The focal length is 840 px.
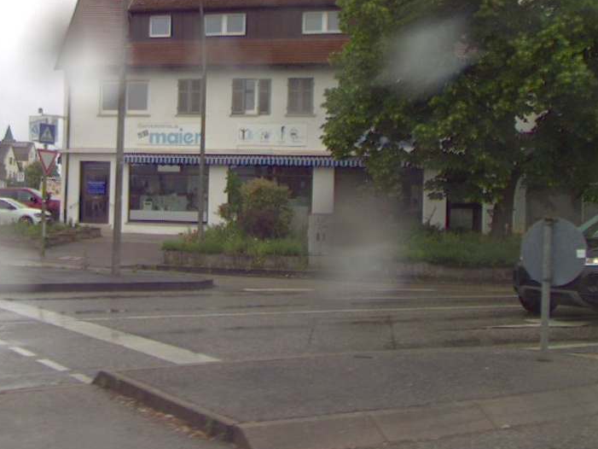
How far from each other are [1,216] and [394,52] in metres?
17.1

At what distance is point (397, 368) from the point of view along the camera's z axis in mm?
7064

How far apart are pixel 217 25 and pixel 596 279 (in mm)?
24362

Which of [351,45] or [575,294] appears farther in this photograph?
[351,45]

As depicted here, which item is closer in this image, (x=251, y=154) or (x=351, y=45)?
(x=351, y=45)

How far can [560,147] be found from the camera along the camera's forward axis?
977 inches

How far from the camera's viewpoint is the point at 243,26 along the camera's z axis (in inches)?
1337

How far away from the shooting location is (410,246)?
22354 mm

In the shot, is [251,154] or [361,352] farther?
[251,154]

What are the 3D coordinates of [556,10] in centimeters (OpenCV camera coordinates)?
(601, -498, 2219)

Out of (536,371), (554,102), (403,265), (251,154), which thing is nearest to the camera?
(536,371)

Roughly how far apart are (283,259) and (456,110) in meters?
5.64

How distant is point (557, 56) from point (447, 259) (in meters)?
5.27

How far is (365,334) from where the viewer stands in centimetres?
981

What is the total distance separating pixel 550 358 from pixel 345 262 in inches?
571

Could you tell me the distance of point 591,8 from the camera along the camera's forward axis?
22.6 metres

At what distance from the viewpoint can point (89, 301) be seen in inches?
453

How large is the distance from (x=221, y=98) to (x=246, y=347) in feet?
84.5

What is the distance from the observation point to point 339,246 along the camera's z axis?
2377 centimetres

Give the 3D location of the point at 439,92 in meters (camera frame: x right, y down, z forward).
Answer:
(3.46, -3.28, 23.02)

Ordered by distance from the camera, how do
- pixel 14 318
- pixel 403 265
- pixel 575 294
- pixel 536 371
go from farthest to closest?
pixel 403 265, pixel 575 294, pixel 14 318, pixel 536 371

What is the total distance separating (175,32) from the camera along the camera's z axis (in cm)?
3394

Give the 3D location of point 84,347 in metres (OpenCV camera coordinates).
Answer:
(-2.08, 1.16, 7.97)
